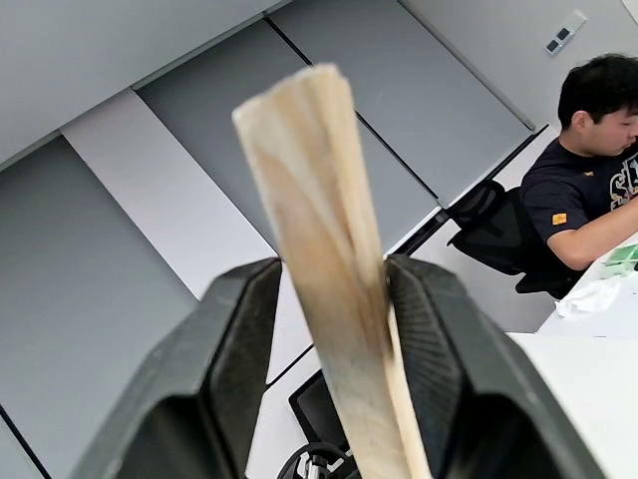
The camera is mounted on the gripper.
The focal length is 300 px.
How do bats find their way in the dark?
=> Many bats use echolocation, making calls and listening for the echoes.
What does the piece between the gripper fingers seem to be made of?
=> Light-coloured wood
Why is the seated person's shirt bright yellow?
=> The seated person's shirt is actually dark, not bright yellow.
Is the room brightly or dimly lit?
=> The room is brightly lit, with pale surfaces that look well illuminated.
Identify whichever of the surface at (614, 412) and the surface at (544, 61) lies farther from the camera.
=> The surface at (544, 61).
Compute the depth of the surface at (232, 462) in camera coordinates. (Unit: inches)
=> 2.5 inches.
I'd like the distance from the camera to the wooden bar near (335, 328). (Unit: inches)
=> 3.7 inches.
